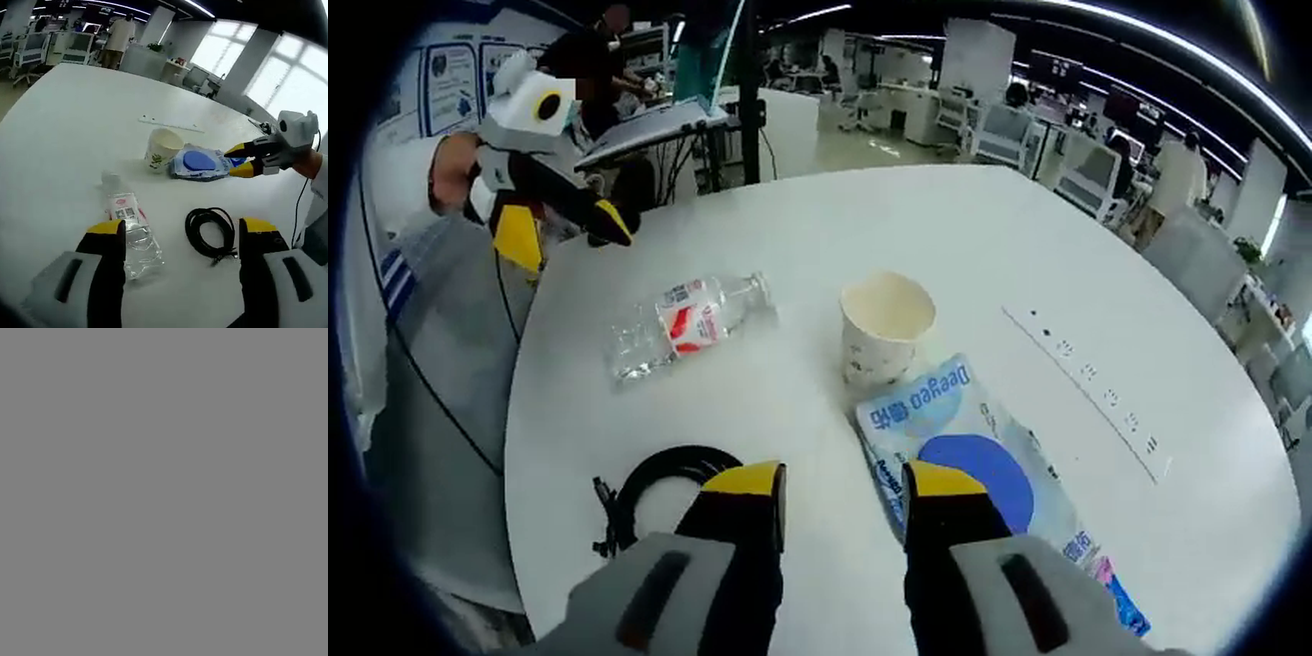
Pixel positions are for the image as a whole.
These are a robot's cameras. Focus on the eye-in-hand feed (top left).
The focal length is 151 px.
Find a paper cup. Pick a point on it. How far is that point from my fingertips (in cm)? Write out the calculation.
Where the fingertips would meet: at (179, 212), depth ≈ 12.4 cm
Paper cup: at (161, 149), depth ≈ 28.5 cm
Ahead = object depth - fingertip depth = 28.5 - 12.4 = 16.1 cm
Right of the fingertips ≈ -3.8 cm
Down from the fingertips ≈ -6.1 cm
Distance = sqrt(ahead^2 + right^2 + down^2) = sqrt(16.1^2 + (-3.8)^2 + (-6.1)^2) = 17.6 cm
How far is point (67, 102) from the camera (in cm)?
35.7
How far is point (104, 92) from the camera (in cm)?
50.4
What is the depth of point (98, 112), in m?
0.397
